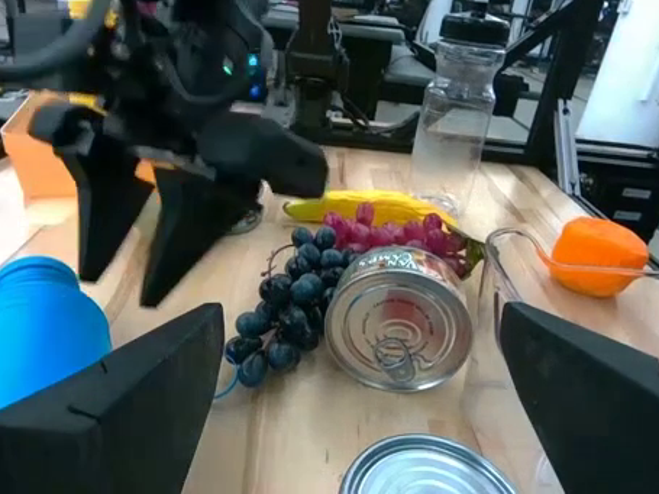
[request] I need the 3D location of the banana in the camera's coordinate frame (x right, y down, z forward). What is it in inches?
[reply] 3.0, -1.1, 18.2
